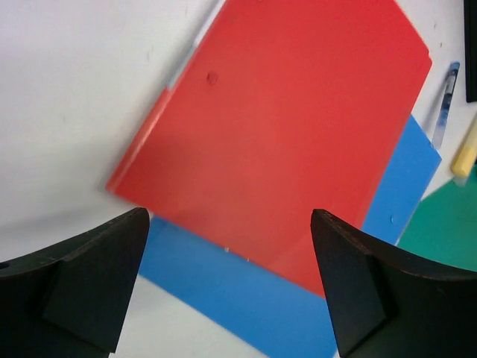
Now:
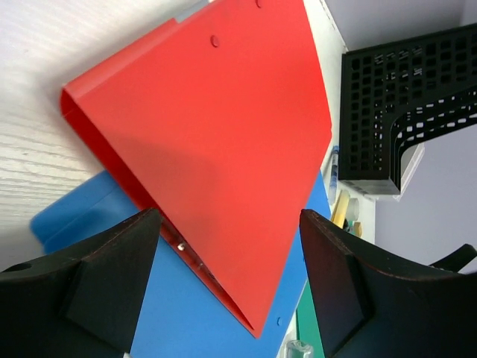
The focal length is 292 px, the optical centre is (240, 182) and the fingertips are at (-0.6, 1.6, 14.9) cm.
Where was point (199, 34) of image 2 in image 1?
[194, 83]
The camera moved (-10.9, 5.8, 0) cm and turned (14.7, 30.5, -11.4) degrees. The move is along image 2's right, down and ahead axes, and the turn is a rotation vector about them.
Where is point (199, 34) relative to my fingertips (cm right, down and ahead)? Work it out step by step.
Match in image 1: (194, 83)
Lens distortion: small
Without the rotation = (194, 83) rotated by (-14.7, -30.5, 11.4) degrees = (30, 123)
Disparity in x = 30 - 199 = -169 px
Pixels from centre = 30 - 240 = -210 px
Depth = (focal length · move right - pixels from centre · move ahead) / disparity = (292 · (-10.9) - (-210) · 0) / (-169) = (-3182.8 - 0) / (-169) = -3182.8 / (-169) = 18.8 cm
Right of the camera = (x - centre x) · depth / focal length = (199 - 240) · 18.8 / 292 = -2.6 cm
Down from the camera = (y - centre y) · depth / focal length = (34 - 182) · 18.8 / 292 = -9.5 cm
Offset = (right, down, depth) - fingertips = (-2.6, -9.5, 18.8) - (-0.6, 1.6, 14.9) = (-2.0, -11.1, 3.9) cm
Between the fingers? no
